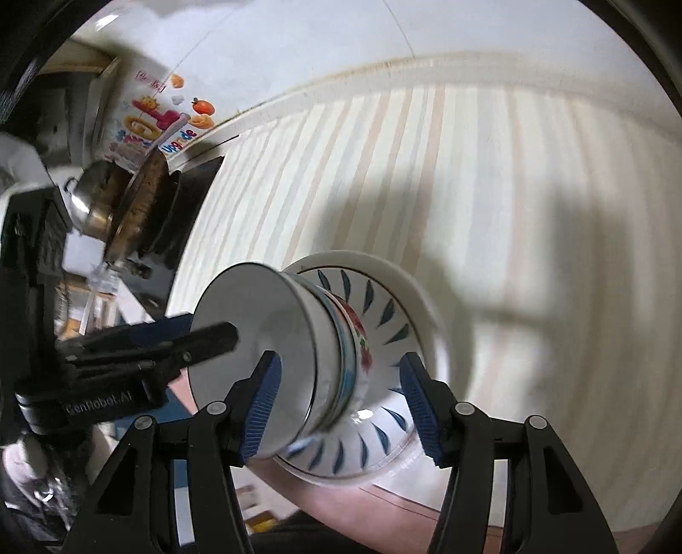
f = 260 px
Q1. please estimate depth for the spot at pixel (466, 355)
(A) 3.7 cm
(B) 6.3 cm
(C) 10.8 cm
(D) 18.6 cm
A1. (D) 18.6 cm

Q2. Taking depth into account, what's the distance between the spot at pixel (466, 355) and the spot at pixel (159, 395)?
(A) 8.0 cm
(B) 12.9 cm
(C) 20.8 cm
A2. (C) 20.8 cm

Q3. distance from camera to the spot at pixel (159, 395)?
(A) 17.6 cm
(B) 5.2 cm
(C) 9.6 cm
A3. (C) 9.6 cm

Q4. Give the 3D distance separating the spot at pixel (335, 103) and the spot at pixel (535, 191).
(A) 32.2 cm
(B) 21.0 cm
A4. (A) 32.2 cm

